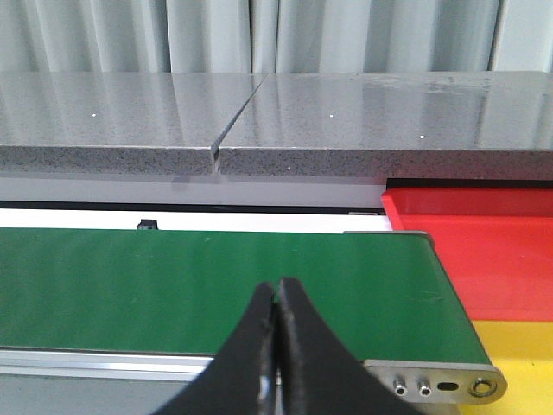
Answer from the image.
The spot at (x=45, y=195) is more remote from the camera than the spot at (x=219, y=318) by 31.6 centimetres.
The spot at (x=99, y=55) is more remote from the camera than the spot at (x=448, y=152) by 61.8 centimetres.
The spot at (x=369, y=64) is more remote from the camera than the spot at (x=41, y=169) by 52.8 centimetres.
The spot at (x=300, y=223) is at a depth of 55.3 centimetres.
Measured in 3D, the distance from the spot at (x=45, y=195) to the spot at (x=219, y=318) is 43.5 centimetres.
